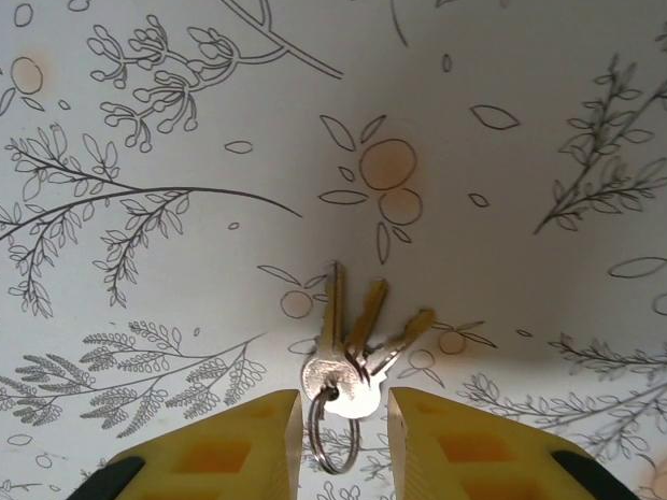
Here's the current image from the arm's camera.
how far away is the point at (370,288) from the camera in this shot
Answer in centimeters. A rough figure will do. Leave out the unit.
10
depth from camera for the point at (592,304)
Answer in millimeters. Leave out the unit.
94
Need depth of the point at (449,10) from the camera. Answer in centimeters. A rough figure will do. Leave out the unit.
8
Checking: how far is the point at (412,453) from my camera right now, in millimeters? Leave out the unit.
66
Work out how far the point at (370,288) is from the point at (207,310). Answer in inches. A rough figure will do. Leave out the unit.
2
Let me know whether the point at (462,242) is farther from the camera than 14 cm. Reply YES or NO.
NO
